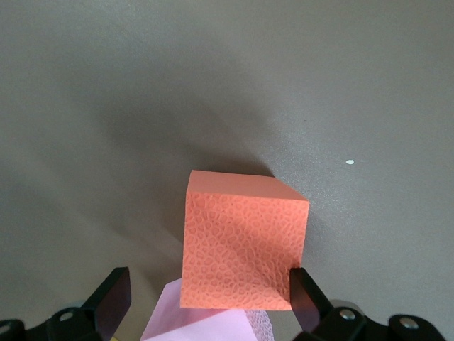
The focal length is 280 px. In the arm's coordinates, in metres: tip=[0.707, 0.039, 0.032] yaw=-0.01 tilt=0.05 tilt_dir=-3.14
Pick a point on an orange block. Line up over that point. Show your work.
Orange block: at (245, 242)
Where the gripper would land: (210, 271)
Error right in the image: about 0.020 m
Error up in the image: about 0.028 m
Image right, in the arm's axes = (cos(yaw), sin(yaw)) = (cos(-0.01), sin(-0.01)) = (1.000, -0.010)
Image up, in the arm's axes = (-sin(yaw), cos(yaw)) = (0.010, 1.000)
Move = error right * image right + error up * image up = 0.020 * (1.000, -0.010) + 0.028 * (0.010, 1.000) = (0.020, 0.028) m
Target = tip + move = (0.707, 0.039) + (0.020, 0.028) = (0.727, 0.067) m
Distance to move = sqrt(0.020^2 + 0.028^2) = 0.034 m
Lined up already (within 0.02 m)? 0.034 >= 0.02, so no
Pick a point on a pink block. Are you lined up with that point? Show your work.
Pink block: at (202, 329)
Where the gripper would land: (210, 271)
Error right in the image: about -0.003 m
Error up in the image: about -0.019 m
Image right, in the arm's axes = (cos(yaw), sin(yaw)) = (cos(-0.01), sin(-0.01)) = (1.000, -0.010)
Image up, in the arm's axes = (-sin(yaw), cos(yaw)) = (0.010, 1.000)
Move = error right * image right + error up * image up = -0.003 * (1.000, -0.010) + (-0.019) * (0.010, 1.000) = (-0.003, -0.019) m
Target = tip + move = (0.707, 0.039) + (-0.003, -0.019) = (0.704, 0.020) m
Distance to move = sqrt((-0.003)^2 + (-0.019)^2) = 0.019 m
Lined up (within 0.02 m)? 0.019 < 0.02, so yes
